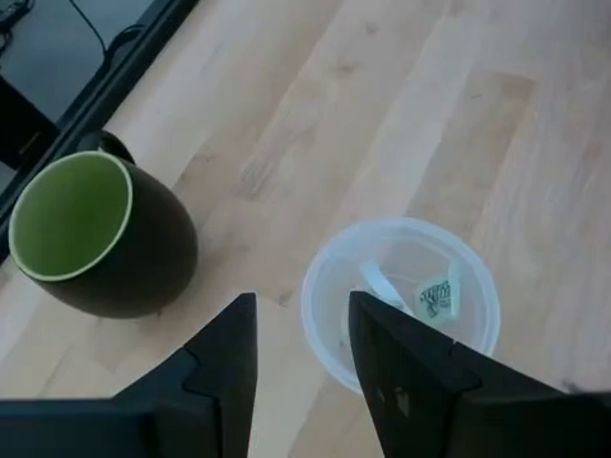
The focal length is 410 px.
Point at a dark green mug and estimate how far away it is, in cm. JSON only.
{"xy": [107, 195], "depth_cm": 27.6}
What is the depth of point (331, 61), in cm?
38.3
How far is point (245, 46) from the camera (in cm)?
41.7
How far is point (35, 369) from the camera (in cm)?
32.3
